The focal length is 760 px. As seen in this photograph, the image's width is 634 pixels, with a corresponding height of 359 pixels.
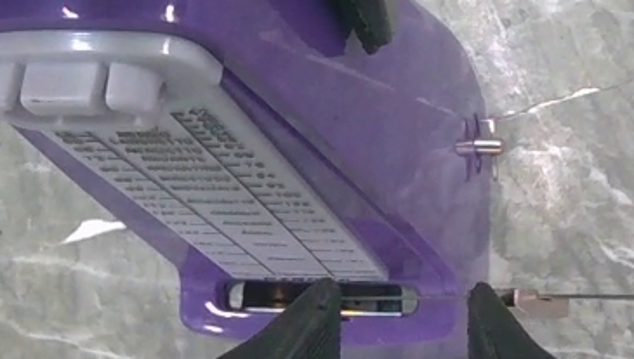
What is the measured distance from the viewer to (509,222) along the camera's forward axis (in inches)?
10.52

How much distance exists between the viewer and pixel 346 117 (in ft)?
0.416

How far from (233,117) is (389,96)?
50mm

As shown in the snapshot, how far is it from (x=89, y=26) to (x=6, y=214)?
0.814 feet

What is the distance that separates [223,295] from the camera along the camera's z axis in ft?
0.711

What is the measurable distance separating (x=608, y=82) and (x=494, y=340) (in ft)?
0.626

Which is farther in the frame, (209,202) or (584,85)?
(584,85)

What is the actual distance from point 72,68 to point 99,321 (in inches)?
8.79

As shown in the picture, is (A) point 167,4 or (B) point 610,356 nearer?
(A) point 167,4

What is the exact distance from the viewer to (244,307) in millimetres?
214

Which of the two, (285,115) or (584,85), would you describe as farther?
(584,85)

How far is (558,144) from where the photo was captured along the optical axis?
0.268 meters

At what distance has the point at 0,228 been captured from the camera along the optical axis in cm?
31.8

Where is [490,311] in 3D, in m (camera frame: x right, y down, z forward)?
(0.029, 0.022, 0.123)

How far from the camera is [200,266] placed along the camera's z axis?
20.0 cm

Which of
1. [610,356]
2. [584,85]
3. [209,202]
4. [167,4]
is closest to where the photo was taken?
[167,4]

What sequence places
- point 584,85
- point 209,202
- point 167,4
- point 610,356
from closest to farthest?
point 167,4 < point 209,202 < point 610,356 < point 584,85

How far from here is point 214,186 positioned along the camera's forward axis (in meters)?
0.129

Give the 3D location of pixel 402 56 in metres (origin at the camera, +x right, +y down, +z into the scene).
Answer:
(0.018, -0.025, 0.155)

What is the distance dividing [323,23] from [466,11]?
0.604 ft

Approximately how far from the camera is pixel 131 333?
0.295 meters

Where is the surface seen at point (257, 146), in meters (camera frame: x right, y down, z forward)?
(-0.008, -0.005, 0.113)
